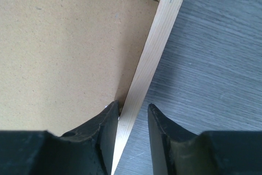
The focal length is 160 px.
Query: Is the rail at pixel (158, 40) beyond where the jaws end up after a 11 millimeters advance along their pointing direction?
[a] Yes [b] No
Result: [a] Yes
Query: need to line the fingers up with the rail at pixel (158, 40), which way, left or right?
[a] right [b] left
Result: [a] right
